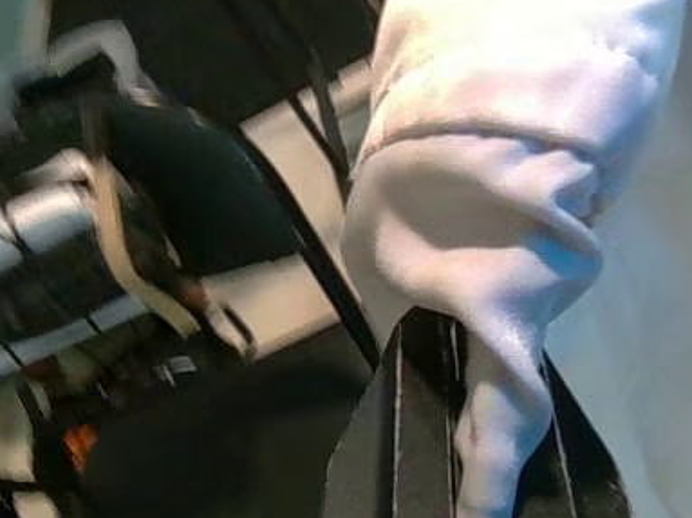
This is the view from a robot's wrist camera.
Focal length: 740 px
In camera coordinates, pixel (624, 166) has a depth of 7.8 centimeters.
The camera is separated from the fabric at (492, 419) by 6.9 centimeters.
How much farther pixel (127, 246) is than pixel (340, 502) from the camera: 45.4 centimeters.
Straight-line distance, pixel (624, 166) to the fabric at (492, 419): 3.2 centimeters.
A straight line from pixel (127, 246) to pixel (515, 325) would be 48.3 centimeters long.
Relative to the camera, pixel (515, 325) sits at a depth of 7.1 centimeters.
